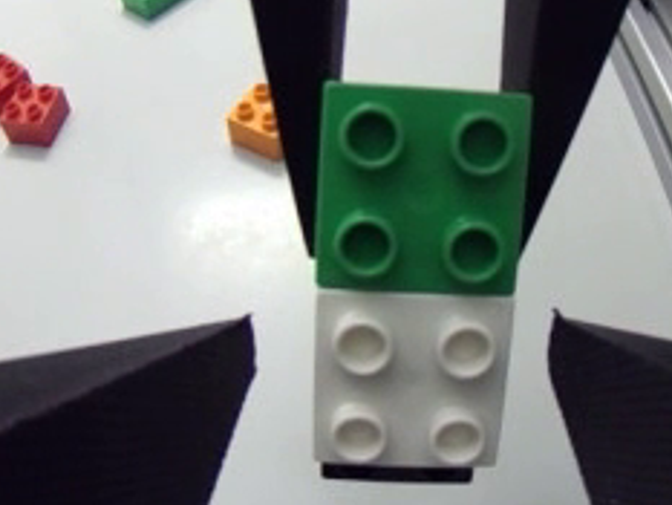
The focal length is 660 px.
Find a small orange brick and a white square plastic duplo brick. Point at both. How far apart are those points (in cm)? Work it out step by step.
Small orange brick: at (249, 119), depth ≈ 34.0 cm
White square plastic duplo brick: at (410, 370), depth ≈ 9.8 cm
Offset across the image ≈ 9.6 cm
Depth offset = 34.0 - 9.8 = 24.2 cm
Total distance = sqrt(offset across the image^2 + depth offset^2) = sqrt(9.6^2 + 24.2^2) = 26.0 cm
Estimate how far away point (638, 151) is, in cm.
36.2
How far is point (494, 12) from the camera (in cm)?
43.9
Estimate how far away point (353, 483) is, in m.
0.238
